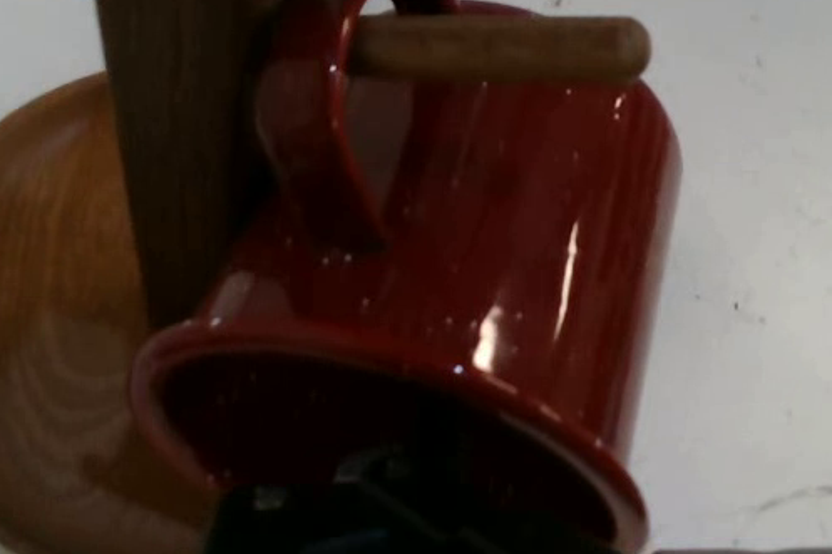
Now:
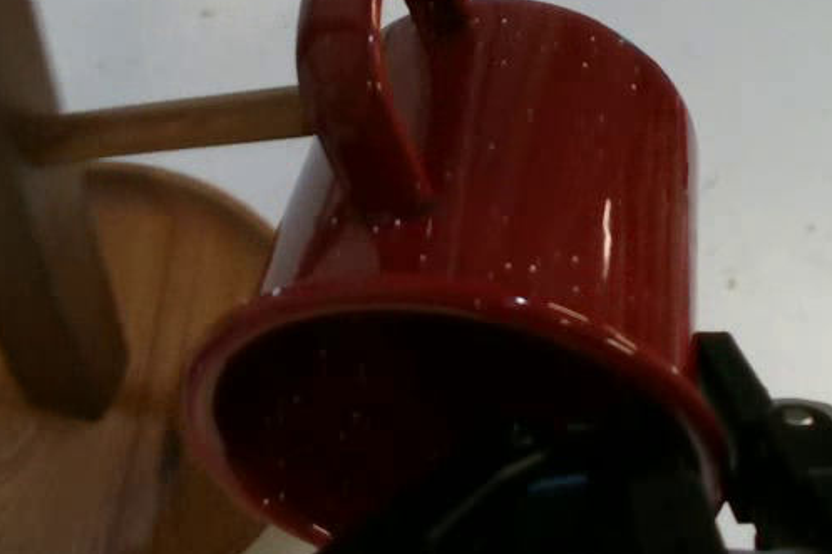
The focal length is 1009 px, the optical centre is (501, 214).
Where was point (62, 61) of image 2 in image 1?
out of view
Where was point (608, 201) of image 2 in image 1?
moved
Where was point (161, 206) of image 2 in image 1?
hidden
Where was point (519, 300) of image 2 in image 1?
moved
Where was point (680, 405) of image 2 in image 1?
moved
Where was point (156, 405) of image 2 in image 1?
hidden
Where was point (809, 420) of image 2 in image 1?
on the gripper
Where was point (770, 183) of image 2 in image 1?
out of view
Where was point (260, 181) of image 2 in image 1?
hidden
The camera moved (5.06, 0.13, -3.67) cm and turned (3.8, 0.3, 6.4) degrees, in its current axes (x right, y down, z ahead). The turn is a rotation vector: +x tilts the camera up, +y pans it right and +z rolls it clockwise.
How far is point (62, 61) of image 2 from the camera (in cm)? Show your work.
In image 1: out of view, so can't triangulate
Depth by eye ~ 38.4 cm
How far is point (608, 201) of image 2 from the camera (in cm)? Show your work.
In image 1: it moved, so can't triangulate
Depth by eye ~ 15.1 cm
